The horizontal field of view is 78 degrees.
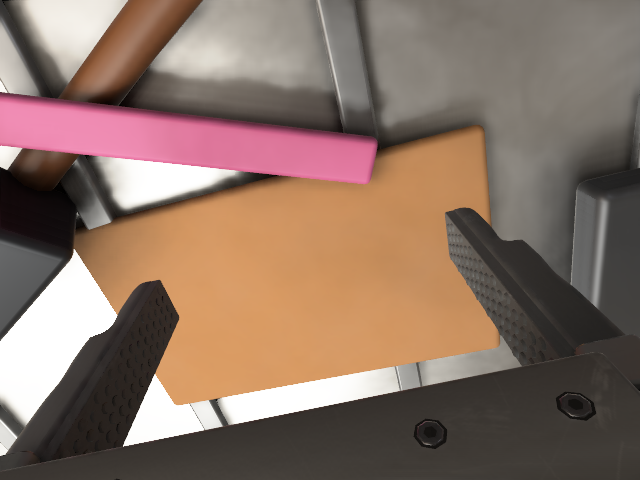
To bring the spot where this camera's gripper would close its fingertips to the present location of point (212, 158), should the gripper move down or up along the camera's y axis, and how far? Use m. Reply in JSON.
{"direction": "up", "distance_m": 0.047}

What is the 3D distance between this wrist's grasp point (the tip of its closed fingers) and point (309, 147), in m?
0.055

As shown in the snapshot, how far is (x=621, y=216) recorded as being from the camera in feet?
0.613

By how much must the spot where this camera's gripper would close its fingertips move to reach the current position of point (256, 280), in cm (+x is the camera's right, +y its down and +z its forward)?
(-2.9, 1.2, 6.6)

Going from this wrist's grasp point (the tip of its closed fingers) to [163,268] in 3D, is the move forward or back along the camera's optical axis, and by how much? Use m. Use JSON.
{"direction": "forward", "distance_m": 0.063}

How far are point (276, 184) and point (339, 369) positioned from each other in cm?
12.9

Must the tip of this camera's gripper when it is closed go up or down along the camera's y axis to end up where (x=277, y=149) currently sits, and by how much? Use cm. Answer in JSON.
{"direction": "up", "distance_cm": 5.1}

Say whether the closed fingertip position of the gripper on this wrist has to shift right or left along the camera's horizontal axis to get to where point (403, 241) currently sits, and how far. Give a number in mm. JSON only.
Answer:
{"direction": "right", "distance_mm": 50}

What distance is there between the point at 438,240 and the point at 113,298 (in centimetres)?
18.5

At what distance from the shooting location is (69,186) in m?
0.196

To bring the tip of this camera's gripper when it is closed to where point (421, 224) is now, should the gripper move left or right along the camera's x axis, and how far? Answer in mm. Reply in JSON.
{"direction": "right", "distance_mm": 58}

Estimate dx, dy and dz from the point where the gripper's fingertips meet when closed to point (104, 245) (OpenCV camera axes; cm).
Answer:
(-10.9, -0.8, 5.7)

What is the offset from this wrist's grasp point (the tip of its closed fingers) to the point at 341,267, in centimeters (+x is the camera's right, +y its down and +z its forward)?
(1.8, 0.4, 6.1)

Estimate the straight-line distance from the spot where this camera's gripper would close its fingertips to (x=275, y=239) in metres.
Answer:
0.058

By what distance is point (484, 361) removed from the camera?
27.2 cm

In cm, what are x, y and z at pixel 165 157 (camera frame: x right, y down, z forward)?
(-6.8, -3.6, 17.3)

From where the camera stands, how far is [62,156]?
180 mm

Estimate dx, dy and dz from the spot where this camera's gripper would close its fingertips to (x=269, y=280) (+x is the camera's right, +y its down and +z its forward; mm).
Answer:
(-22, 12, 66)

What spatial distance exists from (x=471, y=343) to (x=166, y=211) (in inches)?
7.52

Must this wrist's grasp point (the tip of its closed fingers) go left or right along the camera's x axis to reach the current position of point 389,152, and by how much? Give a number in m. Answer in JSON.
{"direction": "right", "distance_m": 0.039}
